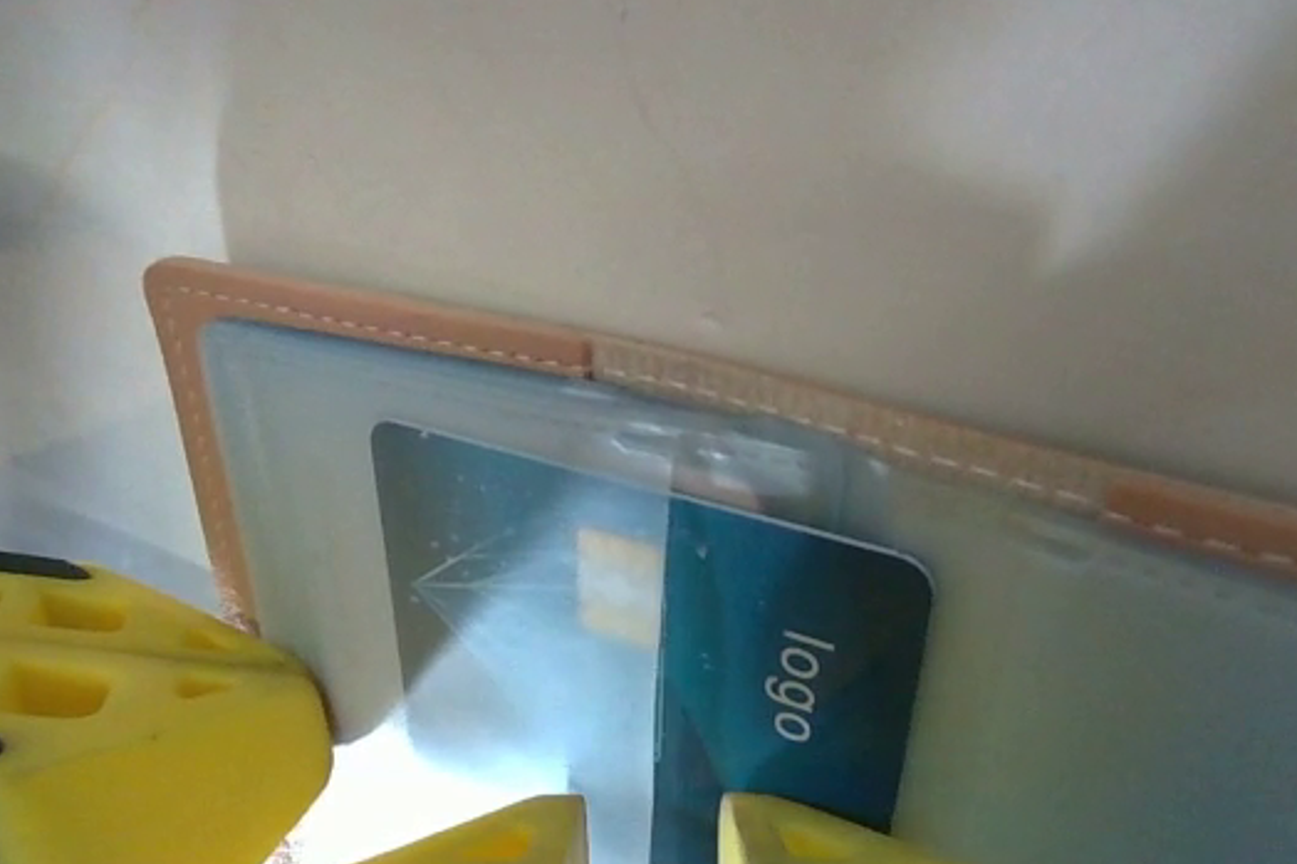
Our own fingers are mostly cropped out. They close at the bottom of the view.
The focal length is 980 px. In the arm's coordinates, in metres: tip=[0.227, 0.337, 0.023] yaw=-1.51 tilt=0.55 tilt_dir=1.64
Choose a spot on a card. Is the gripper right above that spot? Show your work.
Card: at (775, 644)
Spot straight below the gripper: (678, 820)
Error right in the picture ≈ 0.008 m
Error up in the picture ≈ 0.024 m
Picture right, in the arm's axes = (cos(yaw), sin(yaw)) = (cos(-1.51), sin(-1.51)) = (0.061, -0.998)
Picture up, in the arm's axes = (-sin(yaw), cos(yaw)) = (0.998, 0.061)
Move = error right × picture right + error up × picture up = 0.008 × (0.061, -0.998) + 0.024 × (0.998, 0.061) = (0.024, -0.007) m
Goal = tip + move = (0.227, 0.337) + (0.024, -0.007) = (0.251, 0.330) m
Distance to move = √(0.024² + (-0.007)²) = 0.025 m
Lined up (within 0.02 m)? 0.025 ≥ 0.02, so no
